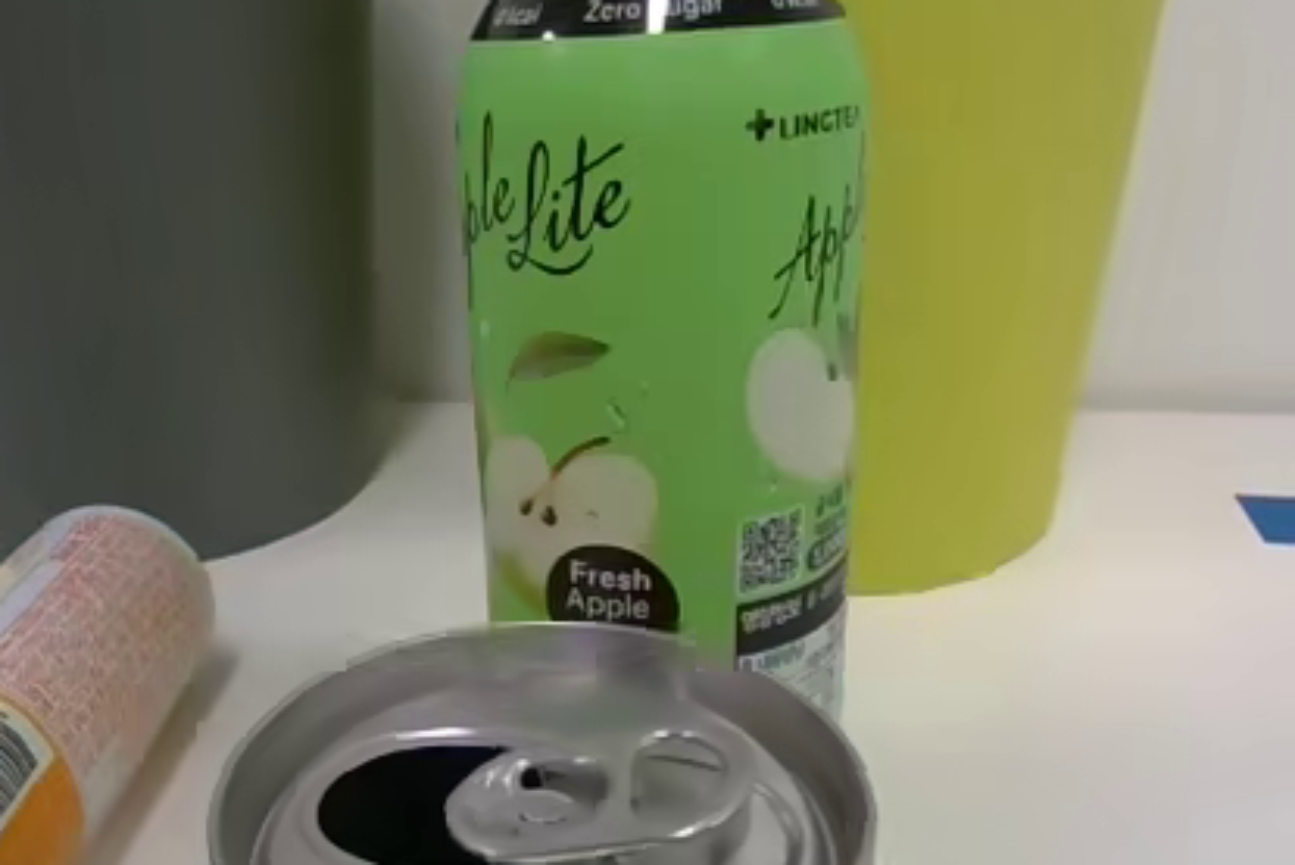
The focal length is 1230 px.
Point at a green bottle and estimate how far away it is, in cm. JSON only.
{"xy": [663, 154], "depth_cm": 16.1}
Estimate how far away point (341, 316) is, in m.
0.41
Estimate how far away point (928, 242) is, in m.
0.31
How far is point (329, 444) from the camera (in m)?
0.42
